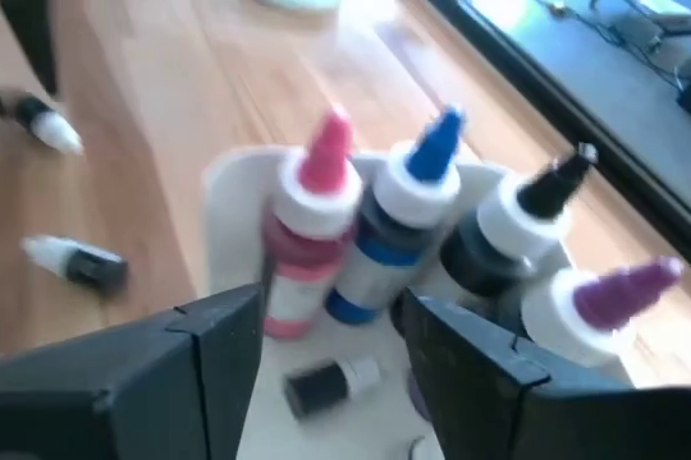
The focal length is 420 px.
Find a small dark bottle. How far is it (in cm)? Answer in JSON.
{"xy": [88, 266], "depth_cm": 18.9}
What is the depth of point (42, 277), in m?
0.197
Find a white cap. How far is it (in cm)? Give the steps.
Pixel: (524, 235)
Endpoints: (487, 198), (553, 244)
Apparent size = sqrt((553 - 487)^2 + (244 - 198)^2) = 80 px
Actual size: about 2.6 cm
Depth = focal length * actual size / apparent size = 420 * 2.6 / 80 = 13.7 cm
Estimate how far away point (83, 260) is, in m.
0.190
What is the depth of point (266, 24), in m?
0.366
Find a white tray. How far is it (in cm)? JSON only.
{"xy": [366, 429], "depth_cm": 18.0}
